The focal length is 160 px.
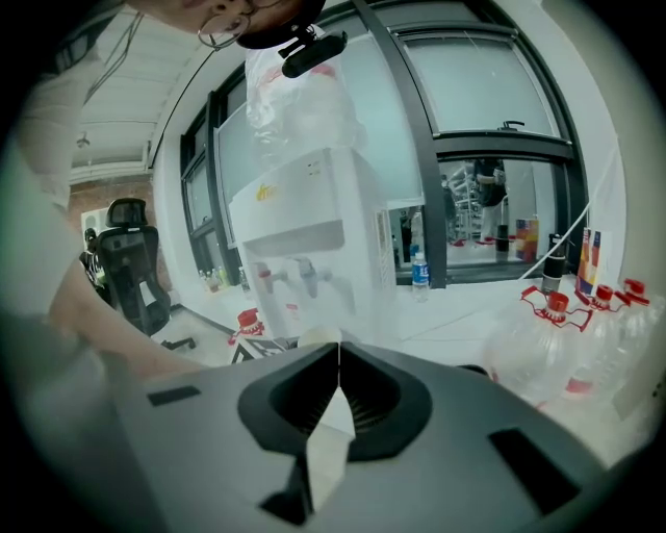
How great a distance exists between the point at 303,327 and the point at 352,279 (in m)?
0.20

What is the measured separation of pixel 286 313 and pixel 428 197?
27.25 inches

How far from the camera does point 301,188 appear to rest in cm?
20.8

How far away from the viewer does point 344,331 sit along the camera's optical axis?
29.8 centimetres

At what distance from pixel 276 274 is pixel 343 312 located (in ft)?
0.54

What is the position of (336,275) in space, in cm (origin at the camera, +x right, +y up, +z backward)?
(0.0, -1.6, -26.8)

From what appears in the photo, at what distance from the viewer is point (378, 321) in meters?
0.25

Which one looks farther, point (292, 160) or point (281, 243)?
point (281, 243)

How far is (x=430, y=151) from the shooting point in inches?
20.52

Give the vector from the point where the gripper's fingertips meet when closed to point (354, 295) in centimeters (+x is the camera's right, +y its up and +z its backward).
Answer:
(3.3, 1.0, -12.4)

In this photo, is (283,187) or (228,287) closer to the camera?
(283,187)

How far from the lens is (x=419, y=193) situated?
662 mm

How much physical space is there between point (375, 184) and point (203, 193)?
78.33 inches

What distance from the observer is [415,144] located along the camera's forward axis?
540 mm

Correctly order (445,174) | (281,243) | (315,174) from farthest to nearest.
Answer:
(445,174) > (281,243) > (315,174)

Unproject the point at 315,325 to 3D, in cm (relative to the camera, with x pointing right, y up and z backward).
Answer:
(-4.6, -12.9, -32.9)

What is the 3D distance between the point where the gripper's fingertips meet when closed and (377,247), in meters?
0.18

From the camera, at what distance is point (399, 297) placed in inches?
27.30

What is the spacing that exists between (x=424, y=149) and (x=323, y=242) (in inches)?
26.10

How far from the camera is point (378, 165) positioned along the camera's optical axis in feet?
2.28

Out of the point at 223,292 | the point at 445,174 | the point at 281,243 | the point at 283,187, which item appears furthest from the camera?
the point at 223,292

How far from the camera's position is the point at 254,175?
1.00 meters

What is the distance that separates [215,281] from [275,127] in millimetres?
1588

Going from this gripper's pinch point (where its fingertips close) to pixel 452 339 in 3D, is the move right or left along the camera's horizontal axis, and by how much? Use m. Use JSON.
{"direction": "right", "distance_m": 0.357}

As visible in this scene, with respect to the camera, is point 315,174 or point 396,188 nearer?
point 315,174

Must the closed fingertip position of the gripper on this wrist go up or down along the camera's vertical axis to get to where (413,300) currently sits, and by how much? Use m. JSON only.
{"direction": "down", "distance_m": 0.095}

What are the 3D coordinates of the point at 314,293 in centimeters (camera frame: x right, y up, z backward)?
(-3.4, -4.2, -24.3)
